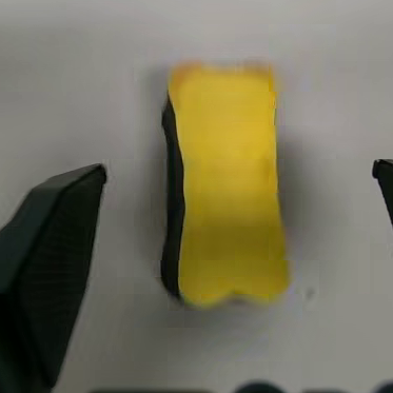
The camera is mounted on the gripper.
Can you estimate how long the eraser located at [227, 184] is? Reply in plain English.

Judging from the image, the eraser located at [227, 184] is about 7.4 centimetres long.

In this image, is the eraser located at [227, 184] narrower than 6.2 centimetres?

yes

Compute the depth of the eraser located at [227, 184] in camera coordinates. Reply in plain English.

Measured from the camera, the eraser located at [227, 184] is 13.0 centimetres away.

